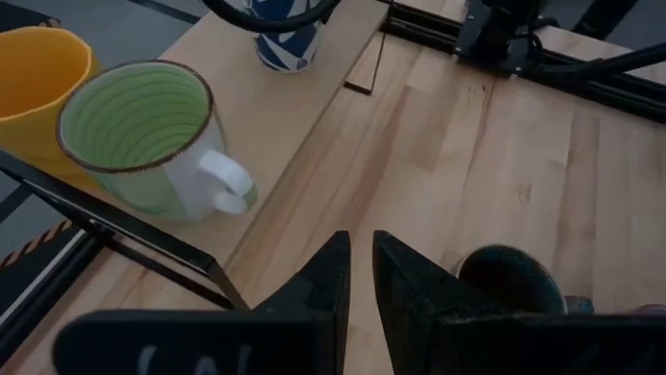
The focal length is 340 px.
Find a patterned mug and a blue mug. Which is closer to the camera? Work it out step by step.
Patterned mug: pixel (139, 133), depth ≈ 23.3 cm
Blue mug: pixel (287, 48), depth ≈ 33.4 cm
Compare the depths: 23.3 < 33.4
Answer: patterned mug
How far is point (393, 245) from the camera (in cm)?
9.4
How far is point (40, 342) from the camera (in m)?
0.353
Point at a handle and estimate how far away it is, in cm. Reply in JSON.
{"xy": [219, 165], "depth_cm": 20.3}
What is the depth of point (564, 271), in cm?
42.7
